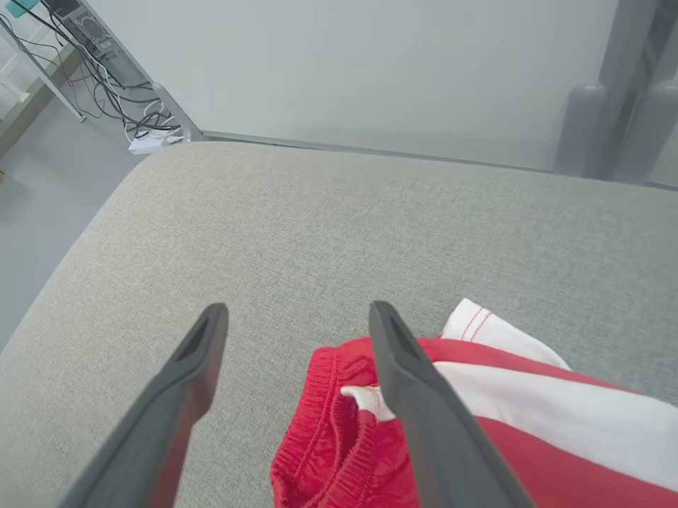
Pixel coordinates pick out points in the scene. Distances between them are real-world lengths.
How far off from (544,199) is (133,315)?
36.9 centimetres

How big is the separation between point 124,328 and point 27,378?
0.162m

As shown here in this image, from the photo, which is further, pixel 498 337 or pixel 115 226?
pixel 115 226

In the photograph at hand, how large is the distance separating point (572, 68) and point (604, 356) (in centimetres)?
41.0

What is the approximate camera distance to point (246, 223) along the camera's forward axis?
34.3 centimetres

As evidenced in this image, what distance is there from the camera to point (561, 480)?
13.6cm

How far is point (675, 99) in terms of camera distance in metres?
0.428

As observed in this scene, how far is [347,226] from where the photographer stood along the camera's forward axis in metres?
0.298

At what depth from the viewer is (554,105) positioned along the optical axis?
1.671 feet

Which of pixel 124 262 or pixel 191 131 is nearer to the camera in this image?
pixel 124 262

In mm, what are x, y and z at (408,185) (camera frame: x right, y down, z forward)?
(57, -58, 309)

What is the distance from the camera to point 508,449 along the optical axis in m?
0.150

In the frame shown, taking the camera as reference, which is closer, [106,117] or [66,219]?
[66,219]

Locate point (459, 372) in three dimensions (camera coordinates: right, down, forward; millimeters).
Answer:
(57, 57, 169)

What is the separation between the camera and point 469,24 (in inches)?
18.67

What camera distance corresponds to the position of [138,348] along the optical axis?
299mm

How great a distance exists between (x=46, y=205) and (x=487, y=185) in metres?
1.702
